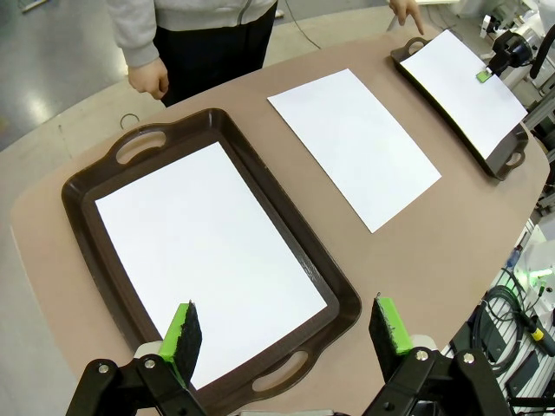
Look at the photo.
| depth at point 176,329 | 11 centimeters. |
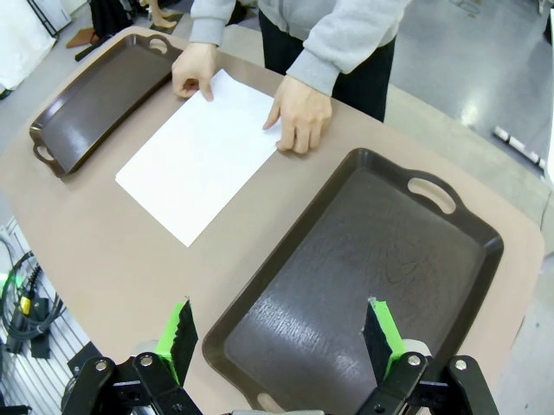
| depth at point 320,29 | 42 centimeters. |
